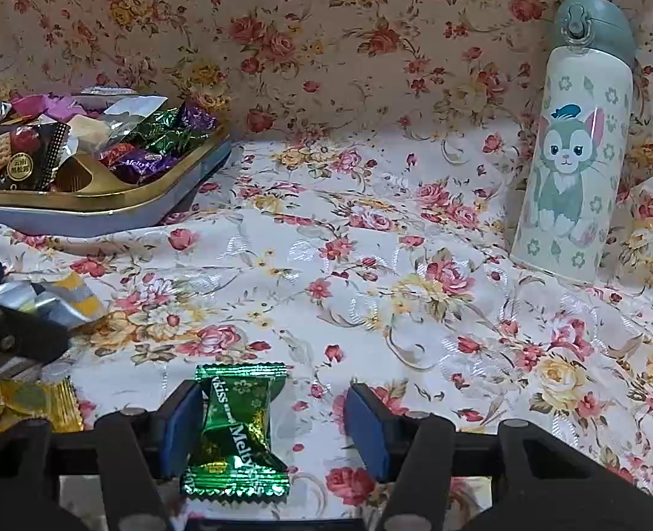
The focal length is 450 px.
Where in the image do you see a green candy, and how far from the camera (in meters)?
(236, 435), 0.125 meters

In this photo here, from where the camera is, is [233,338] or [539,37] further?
[539,37]

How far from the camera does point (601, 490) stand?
58 mm

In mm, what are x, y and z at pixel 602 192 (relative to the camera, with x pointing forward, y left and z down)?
(245, -175, -47)

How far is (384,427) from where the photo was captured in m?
0.099

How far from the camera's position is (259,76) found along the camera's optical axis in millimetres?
361

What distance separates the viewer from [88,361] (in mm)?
168

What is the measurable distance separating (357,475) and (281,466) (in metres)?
0.031

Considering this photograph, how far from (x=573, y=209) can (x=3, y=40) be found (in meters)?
0.547

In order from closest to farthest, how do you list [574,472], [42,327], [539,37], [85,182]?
[574,472], [42,327], [85,182], [539,37]

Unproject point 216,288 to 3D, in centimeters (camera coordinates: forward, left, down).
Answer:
(21.7, 5.3, 1.1)

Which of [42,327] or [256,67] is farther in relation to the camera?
[256,67]

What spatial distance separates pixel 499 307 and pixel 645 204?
16.2 centimetres

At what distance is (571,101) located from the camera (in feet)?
0.797

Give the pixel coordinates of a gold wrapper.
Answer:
[17,411]

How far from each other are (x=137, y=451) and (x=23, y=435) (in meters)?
0.025

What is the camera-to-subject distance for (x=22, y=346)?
13.7cm

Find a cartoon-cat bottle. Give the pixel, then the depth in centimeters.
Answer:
(569, 162), 24.9 centimeters

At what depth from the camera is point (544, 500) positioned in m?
0.058

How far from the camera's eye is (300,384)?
173 mm
